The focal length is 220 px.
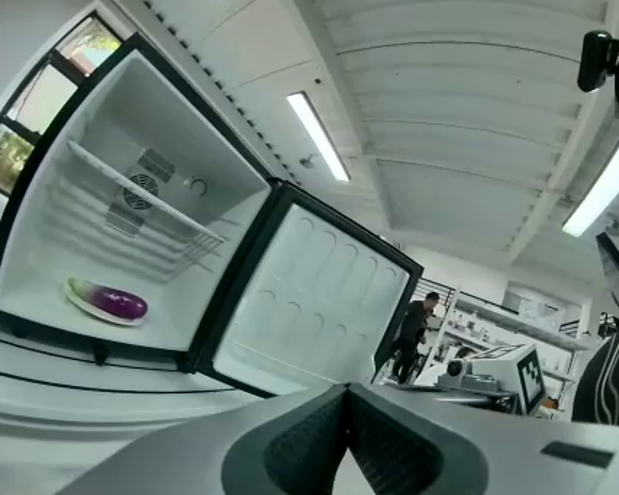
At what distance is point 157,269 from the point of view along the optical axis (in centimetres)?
55.4

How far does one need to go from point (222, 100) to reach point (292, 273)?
3.419 meters

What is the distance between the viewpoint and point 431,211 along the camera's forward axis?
291.0 cm

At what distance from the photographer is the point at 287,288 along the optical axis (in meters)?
0.478

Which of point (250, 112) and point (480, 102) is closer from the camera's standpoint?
point (480, 102)

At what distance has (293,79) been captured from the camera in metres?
2.113

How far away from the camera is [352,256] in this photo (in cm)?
52.1

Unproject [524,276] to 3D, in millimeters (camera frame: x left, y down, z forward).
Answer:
(-3052, 326, 2246)

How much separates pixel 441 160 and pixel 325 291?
2.327m

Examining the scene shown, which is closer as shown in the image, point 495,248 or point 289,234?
point 289,234

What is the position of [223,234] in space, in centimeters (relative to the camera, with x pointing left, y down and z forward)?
(20.8, -3.4, 53.1)

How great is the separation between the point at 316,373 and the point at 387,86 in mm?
2252

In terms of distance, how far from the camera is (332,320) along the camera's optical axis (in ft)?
1.592

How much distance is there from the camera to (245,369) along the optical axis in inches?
16.17

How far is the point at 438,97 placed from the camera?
1510 mm

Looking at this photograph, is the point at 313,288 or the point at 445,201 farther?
the point at 445,201

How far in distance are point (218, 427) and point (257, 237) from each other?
16.97 inches

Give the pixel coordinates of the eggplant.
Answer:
[116, 302]
